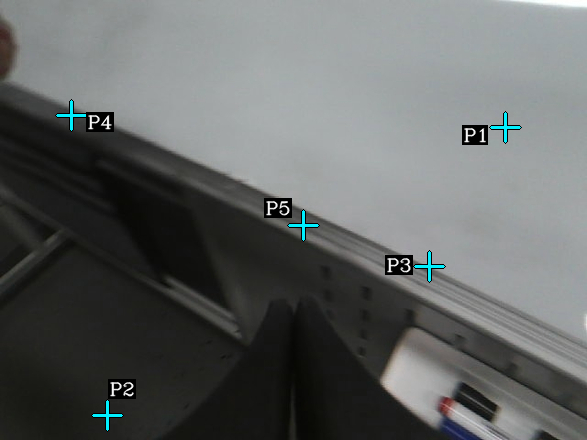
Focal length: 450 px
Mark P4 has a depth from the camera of 14.2 inches.
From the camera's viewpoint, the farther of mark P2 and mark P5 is mark P2.
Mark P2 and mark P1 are 44.5 inches apart.
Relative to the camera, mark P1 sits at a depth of 9.4 inches.
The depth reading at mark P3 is 9.8 inches.
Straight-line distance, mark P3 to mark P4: 11.7 inches.
